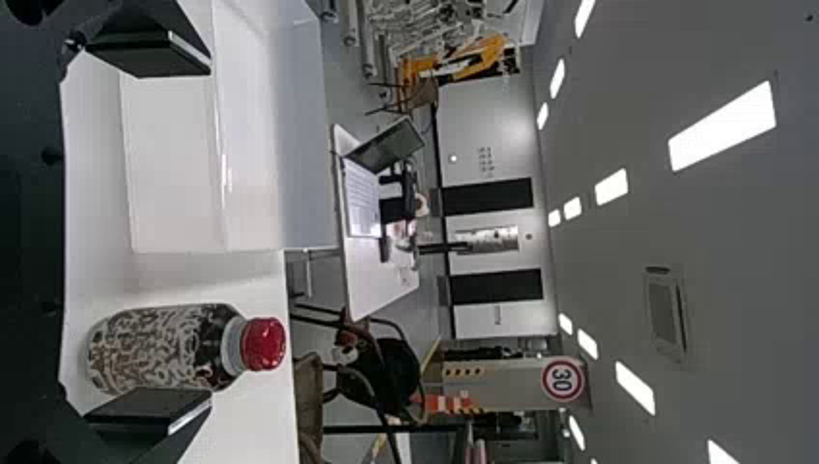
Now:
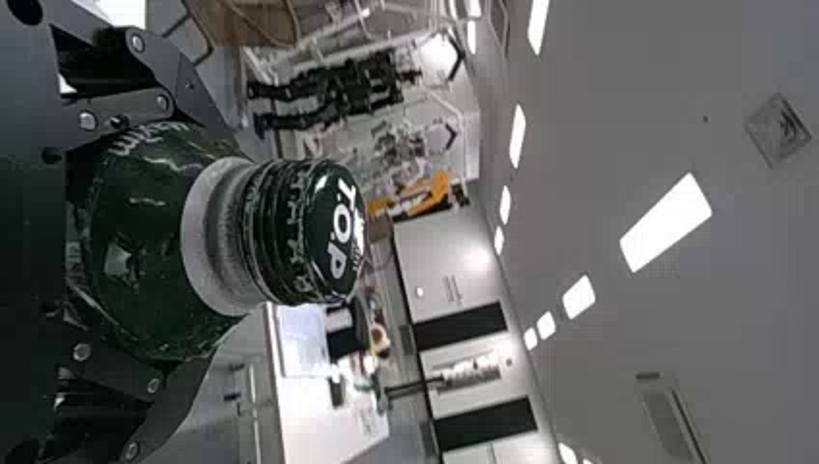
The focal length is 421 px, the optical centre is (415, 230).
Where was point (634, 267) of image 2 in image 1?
[676, 167]
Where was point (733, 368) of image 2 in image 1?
[739, 275]
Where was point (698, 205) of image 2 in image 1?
[764, 115]
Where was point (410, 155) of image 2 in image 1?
[466, 15]
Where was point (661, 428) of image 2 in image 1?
[656, 314]
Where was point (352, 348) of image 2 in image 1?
[400, 217]
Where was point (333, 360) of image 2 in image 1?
[383, 224]
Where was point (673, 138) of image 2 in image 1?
[764, 35]
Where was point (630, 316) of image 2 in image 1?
[657, 213]
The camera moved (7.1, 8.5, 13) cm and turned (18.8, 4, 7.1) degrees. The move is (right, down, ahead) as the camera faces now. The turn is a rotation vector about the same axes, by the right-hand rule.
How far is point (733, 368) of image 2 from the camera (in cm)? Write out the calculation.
In image 1: (739, 275)
Lens distortion: small
Corrected for the turn = (739, 275) rotated by (-18.8, -4, -7.1) degrees = (728, 377)
Disparity in y = 377 - 368 = 9 px, too small to triangulate
Estimated depth ≈ 246.0 cm
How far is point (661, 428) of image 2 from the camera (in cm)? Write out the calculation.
In image 1: (656, 314)
Lens distortion: small
Corrected for the turn = (656, 314) rotated by (-18.8, -4, -7.1) degrees = (661, 433)
Disparity in y = 433 - 428 = 5 px, too small to triangulate
Estimated depth ≈ 348.8 cm
